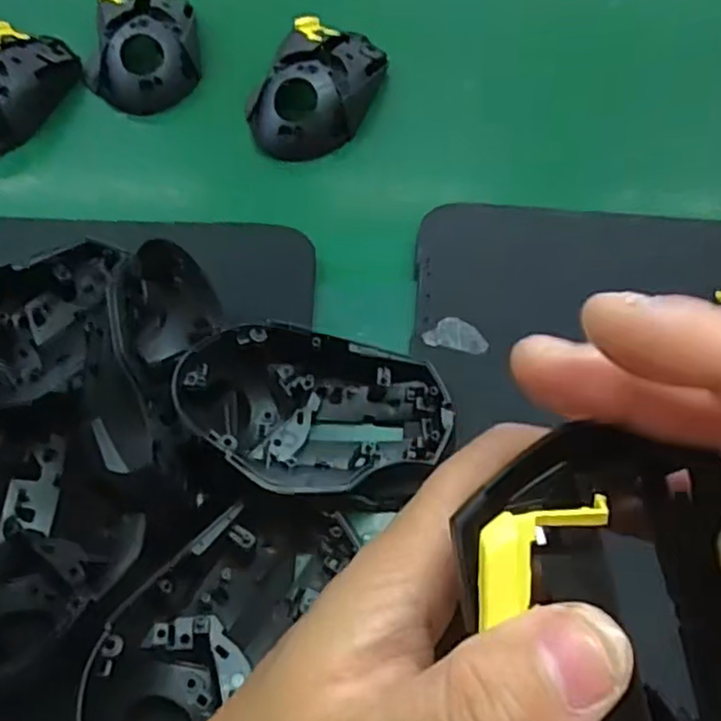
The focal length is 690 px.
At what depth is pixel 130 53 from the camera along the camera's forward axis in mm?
431

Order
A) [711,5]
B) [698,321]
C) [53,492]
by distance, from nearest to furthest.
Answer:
[698,321] → [53,492] → [711,5]

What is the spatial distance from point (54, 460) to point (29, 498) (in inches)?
0.75

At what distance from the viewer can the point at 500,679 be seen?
0.362 feet

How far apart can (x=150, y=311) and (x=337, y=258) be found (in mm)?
637

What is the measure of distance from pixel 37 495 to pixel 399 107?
0.738m

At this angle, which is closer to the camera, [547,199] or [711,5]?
[711,5]

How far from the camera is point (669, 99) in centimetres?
79.8

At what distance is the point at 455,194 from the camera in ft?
3.054

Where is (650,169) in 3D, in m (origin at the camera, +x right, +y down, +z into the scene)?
(0.348, -0.230, 0.827)

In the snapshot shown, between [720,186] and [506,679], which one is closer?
[506,679]

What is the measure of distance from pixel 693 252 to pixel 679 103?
1.705ft

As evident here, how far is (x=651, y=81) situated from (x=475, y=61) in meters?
0.210

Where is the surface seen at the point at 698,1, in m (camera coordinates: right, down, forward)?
(0.366, -0.390, 0.748)

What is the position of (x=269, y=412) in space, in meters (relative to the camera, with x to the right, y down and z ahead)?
(-0.041, 0.024, 0.311)

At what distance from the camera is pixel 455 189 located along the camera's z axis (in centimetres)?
92.7

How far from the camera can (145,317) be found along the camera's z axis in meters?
0.321

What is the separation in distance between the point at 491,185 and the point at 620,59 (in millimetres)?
208

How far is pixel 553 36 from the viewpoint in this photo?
2.724ft

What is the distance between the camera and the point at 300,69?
40.6 cm

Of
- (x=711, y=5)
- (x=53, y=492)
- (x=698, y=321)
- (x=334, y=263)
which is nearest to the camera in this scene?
(x=698, y=321)

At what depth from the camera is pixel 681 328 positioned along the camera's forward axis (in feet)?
0.355

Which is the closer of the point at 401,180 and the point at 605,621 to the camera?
the point at 605,621
